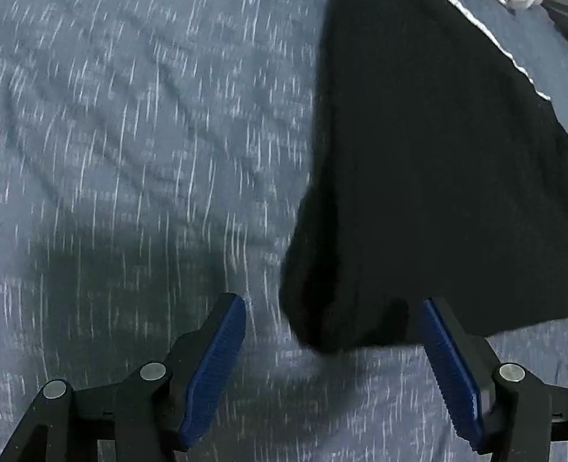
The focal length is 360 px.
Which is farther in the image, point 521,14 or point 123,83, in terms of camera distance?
point 521,14

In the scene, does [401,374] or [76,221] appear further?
[401,374]

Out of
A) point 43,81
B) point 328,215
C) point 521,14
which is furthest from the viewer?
point 521,14

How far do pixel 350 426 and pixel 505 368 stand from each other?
0.348ft

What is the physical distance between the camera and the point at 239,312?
0.107 meters

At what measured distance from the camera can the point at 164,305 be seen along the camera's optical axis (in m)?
0.122

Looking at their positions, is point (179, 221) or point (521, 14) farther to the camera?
point (521, 14)

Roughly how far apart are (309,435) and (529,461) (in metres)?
0.120

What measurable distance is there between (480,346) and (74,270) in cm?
12.6

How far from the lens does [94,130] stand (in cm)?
12.0

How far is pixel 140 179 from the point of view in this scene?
126 millimetres

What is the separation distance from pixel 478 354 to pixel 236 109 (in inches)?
5.31

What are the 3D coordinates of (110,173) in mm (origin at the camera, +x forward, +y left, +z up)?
(121, 64, 20)

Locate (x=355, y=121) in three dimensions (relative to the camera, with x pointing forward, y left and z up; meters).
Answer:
(0.168, -0.034, 0.053)

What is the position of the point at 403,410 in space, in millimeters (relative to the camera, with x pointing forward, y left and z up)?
(159, -58, -92)

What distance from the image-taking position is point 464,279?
0.594 feet

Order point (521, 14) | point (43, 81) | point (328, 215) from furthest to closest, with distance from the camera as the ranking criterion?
point (521, 14), point (328, 215), point (43, 81)

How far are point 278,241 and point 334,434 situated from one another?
0.094 meters

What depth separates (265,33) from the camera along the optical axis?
0.170 m

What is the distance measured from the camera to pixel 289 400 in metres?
0.143

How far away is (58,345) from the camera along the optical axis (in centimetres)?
10.0

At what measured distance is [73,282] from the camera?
0.351 ft
